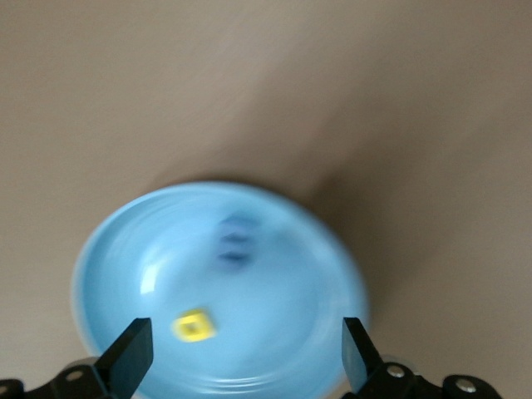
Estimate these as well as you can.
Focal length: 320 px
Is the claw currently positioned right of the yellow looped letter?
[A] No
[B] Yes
[B]
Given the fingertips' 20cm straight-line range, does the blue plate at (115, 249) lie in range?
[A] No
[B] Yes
[B]
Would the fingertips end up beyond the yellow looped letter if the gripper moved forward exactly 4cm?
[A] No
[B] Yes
[A]
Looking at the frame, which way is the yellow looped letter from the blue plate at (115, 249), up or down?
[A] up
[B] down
[B]
